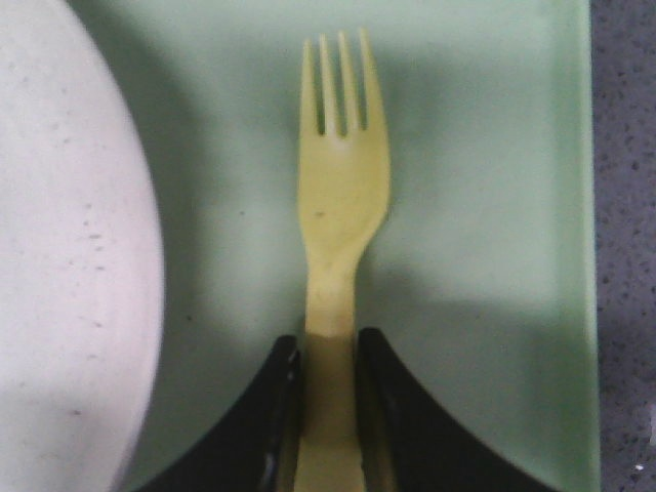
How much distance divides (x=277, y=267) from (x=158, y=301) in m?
0.036

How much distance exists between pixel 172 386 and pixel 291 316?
0.034 meters

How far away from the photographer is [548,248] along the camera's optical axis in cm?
14.3

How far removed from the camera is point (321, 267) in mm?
121

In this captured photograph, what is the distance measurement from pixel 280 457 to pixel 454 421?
0.089ft

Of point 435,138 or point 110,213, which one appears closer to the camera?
point 110,213

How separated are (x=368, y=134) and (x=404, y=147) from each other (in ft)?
0.058

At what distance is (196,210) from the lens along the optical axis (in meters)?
0.130

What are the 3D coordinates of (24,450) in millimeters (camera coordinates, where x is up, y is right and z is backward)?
(-51, -70, -119)

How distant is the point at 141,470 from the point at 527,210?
0.401ft

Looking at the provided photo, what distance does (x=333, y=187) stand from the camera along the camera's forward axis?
4.88 inches

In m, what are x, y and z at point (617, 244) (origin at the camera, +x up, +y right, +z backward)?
(-0.003, 0.086, -0.150)

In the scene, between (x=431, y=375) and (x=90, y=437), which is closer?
(x=90, y=437)

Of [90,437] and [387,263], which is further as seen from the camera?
[387,263]

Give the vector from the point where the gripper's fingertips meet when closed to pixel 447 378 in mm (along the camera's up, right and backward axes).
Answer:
(-7, 30, -20)

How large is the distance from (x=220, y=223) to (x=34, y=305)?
0.156 feet

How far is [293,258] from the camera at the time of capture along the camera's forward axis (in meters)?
0.133

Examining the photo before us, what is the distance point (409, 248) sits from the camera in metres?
0.138

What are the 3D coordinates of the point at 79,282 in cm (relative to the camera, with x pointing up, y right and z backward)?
(-1.1, -5.9, -12.1)

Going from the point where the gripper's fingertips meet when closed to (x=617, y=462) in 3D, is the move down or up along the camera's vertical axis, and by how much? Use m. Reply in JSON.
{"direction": "down", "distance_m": 0.033}

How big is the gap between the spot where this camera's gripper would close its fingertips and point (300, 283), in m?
0.027

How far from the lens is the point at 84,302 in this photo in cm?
12.1

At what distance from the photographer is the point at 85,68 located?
4.24 inches

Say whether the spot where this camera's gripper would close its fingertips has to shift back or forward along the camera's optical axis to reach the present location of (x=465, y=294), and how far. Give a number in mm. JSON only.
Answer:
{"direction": "forward", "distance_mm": 23}

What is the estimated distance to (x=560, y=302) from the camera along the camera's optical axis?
140 millimetres
